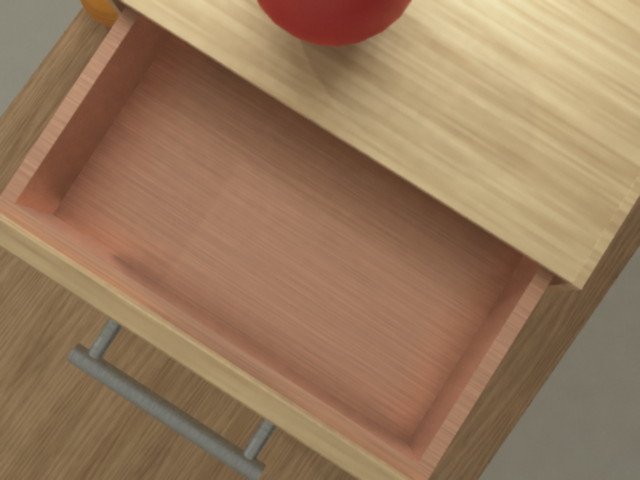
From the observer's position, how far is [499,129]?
0.406m

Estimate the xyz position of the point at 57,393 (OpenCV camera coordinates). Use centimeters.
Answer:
(-24.7, 14.4, 81.3)

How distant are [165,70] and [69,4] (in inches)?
55.06

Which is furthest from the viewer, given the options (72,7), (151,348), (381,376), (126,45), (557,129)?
(72,7)

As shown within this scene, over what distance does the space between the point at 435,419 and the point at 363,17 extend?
205 mm

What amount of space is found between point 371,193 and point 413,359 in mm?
95

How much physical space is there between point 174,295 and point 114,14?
40.7 centimetres

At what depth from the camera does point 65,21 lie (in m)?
1.764

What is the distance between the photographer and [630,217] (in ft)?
2.687

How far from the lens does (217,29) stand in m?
0.410

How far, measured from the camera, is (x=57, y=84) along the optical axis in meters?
0.834

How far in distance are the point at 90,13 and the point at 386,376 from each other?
1.616ft

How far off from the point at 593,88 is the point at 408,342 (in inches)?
6.56

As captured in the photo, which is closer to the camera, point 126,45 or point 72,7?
point 126,45

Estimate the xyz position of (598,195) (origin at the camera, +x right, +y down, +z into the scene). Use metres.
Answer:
(0.130, -0.021, 0.403)

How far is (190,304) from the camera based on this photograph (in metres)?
0.476

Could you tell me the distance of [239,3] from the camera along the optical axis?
1.349 feet

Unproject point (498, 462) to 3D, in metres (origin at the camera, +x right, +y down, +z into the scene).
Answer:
(0.349, 0.436, 1.694)

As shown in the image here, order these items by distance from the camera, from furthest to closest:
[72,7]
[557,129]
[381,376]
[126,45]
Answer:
[72,7]
[381,376]
[126,45]
[557,129]

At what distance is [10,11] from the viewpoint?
1.767 m

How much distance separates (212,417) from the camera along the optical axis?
810 millimetres

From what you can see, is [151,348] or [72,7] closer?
[151,348]

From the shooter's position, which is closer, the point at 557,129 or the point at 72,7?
the point at 557,129
